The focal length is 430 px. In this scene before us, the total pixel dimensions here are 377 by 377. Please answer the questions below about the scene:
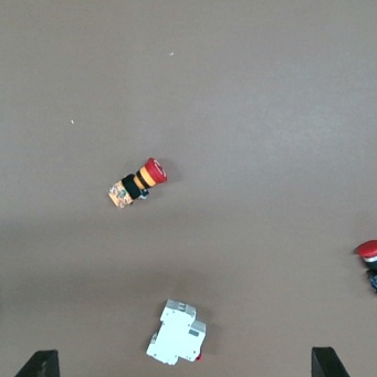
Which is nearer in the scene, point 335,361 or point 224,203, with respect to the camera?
point 335,361

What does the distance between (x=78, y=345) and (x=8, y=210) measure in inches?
8.73

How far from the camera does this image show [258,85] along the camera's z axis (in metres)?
0.588

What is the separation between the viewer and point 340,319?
60.1cm

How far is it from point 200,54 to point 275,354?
1.445 feet

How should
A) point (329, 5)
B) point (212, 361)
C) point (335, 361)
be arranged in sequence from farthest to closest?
point (212, 361)
point (329, 5)
point (335, 361)

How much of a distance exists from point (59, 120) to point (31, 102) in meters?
0.046

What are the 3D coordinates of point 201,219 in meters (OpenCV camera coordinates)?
(0.020, 0.044, 0.606)

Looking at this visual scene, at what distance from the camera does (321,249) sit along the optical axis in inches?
23.46

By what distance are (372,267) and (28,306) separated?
0.497 m

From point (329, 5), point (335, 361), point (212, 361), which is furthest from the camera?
point (212, 361)

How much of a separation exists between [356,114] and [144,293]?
392 mm

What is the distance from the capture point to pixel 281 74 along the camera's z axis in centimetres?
58.5

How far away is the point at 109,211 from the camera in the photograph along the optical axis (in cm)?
61.5

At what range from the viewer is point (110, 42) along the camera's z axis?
600mm

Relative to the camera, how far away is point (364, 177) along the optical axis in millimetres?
585

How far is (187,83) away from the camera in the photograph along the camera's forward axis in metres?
0.595

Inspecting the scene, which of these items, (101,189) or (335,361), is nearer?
(335,361)

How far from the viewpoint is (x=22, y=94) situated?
614mm

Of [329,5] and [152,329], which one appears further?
[152,329]

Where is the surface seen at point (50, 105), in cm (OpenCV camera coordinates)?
(-19.2, -11.5, 61.2)

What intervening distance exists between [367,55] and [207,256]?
0.356 m

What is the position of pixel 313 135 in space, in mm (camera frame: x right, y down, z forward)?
(174, -73, 587)
